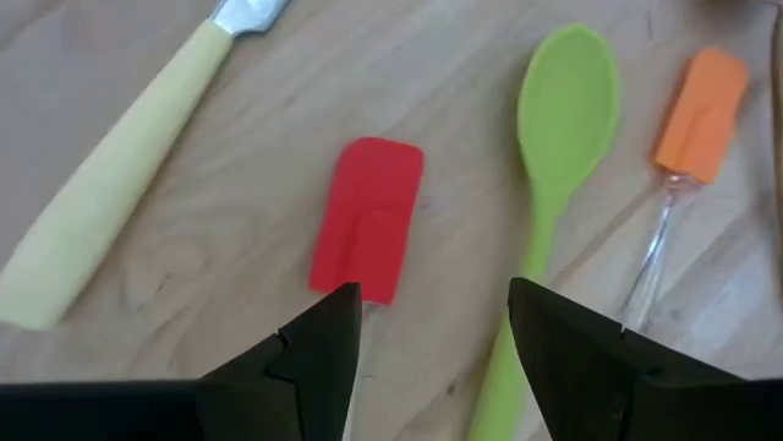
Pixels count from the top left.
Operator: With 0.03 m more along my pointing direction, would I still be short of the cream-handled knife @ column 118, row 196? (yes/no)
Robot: No.
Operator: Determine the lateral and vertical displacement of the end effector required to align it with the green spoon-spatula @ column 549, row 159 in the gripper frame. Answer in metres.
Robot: right 0.048, then up 0.028
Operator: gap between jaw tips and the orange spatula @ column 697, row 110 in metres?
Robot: 0.154
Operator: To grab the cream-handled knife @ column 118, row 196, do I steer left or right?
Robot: left
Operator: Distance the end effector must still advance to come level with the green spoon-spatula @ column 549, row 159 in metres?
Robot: 0.051
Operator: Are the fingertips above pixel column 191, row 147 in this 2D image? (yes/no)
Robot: No.
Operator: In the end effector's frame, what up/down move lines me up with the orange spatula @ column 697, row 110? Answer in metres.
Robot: up 0.044
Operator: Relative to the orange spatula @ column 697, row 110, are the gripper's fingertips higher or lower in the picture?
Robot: Lower.
